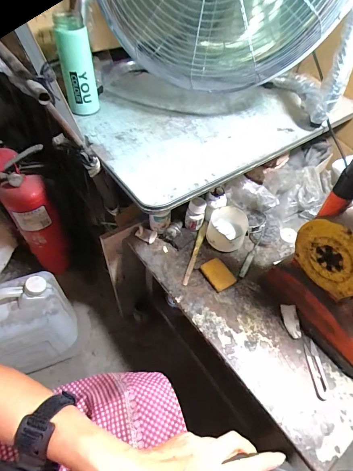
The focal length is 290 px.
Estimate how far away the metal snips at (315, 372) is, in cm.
51.3
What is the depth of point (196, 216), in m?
0.66
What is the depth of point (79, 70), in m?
0.57
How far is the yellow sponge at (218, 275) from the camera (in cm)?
62.3
